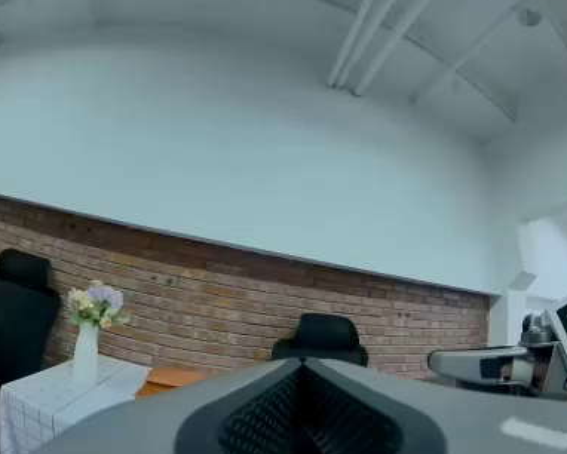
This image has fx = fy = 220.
what is distance of pixel (147, 169) to the camera
(a) 1.06 m
(b) 0.52 m
(c) 0.25 m

(a)

Which one is farther, camera-wise: pixel (291, 295) or pixel (460, 294)?
(a) pixel (291, 295)
(b) pixel (460, 294)

(b)

camera to pixel (486, 257) distance pls
(a) 0.36 m
(b) 0.73 m
(c) 1.48 m

(c)

Tell me the distance between pixel (291, 295) and pixel (460, 294).
(a) 0.99 m
(b) 1.43 m
(c) 0.47 m
(d) 0.68 m

(b)

What depth does the camera see pixel (337, 214) at?
(a) 0.86 m
(b) 1.23 m
(c) 0.60 m

(b)

If you stretched a string from pixel (337, 214) straight to pixel (251, 98), how long would it be?
(a) 0.91 m
(b) 0.45 m

(a)

Is the gap between the camera and pixel (251, 98) smaller than 0.7 m?
(a) Yes
(b) No

(b)

From this vantage point, how far off is pixel (214, 275)?
(a) 1.11 m
(b) 2.15 m

(a)

